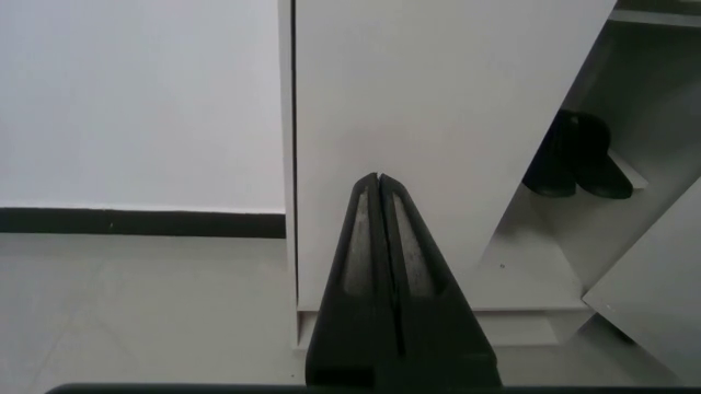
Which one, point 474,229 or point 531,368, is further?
point 531,368

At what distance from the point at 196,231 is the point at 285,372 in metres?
0.311

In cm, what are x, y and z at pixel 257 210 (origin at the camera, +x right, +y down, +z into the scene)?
(-16.8, 1.9, 65.8)

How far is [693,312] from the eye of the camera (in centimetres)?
40.7

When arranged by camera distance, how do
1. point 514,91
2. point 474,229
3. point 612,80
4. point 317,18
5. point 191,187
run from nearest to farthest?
point 317,18 < point 514,91 < point 474,229 < point 612,80 < point 191,187

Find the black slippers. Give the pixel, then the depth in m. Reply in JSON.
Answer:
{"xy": [575, 159], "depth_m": 0.441}

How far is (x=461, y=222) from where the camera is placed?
370 millimetres

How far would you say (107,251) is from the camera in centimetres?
64.7

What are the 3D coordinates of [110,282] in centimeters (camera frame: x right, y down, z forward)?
(-40.7, 14.1, 60.4)

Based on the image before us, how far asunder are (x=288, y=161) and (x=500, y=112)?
6.84 inches

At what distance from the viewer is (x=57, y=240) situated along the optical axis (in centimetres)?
65.5

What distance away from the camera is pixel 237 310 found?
0.588m

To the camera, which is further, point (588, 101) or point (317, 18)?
point (588, 101)

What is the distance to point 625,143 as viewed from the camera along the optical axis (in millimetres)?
470

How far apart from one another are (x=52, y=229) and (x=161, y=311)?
11.22 inches

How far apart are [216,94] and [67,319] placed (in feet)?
1.395

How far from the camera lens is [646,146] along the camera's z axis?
1.441 ft

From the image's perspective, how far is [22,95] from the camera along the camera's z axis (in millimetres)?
506
